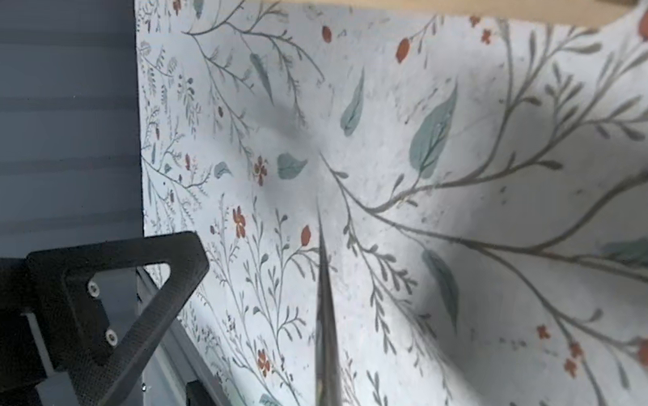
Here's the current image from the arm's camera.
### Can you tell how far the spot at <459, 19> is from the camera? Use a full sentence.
Along the camera's viewing axis, the spot at <459, 19> is 6.2 inches out.

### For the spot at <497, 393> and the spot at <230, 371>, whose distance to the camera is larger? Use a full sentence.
Of the spot at <497, 393> and the spot at <230, 371>, the camera is farther from the spot at <230, 371>.

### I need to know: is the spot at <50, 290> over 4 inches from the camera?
Yes

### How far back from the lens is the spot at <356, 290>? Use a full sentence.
The spot at <356, 290> lies at roughly 8.6 inches from the camera.

